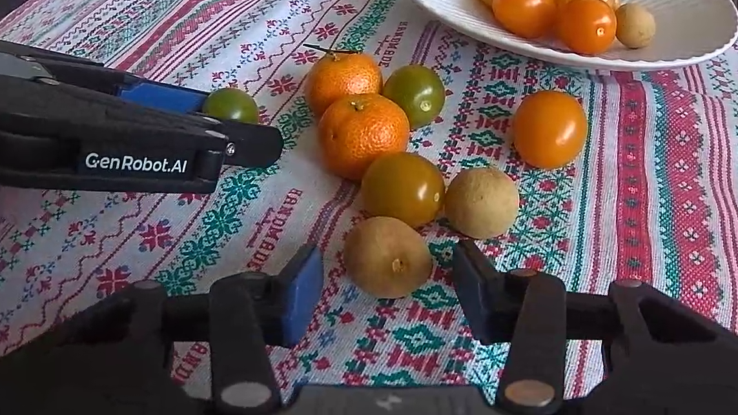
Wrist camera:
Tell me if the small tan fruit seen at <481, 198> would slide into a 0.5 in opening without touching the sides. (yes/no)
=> no
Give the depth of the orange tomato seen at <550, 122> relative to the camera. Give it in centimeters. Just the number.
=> 19.0
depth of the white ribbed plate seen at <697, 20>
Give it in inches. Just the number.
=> 9.4
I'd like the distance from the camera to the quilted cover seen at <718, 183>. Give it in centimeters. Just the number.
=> 18.3
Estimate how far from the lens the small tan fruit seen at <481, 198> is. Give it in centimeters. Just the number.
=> 16.4
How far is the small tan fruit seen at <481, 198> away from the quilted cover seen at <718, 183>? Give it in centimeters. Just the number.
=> 12.2
